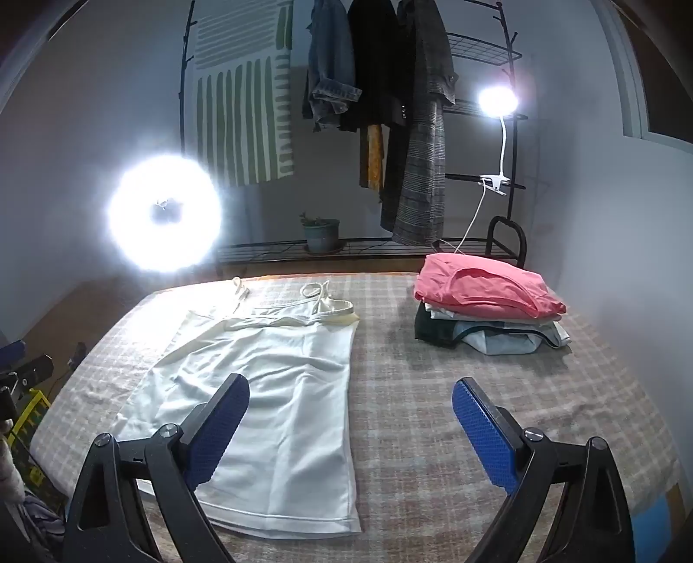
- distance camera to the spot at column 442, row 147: 75.6 centimetres.
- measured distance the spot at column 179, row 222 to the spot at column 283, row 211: 102.2 centimetres.
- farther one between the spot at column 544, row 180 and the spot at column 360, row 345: The spot at column 544, row 180.
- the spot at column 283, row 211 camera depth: 156.5 centimetres.
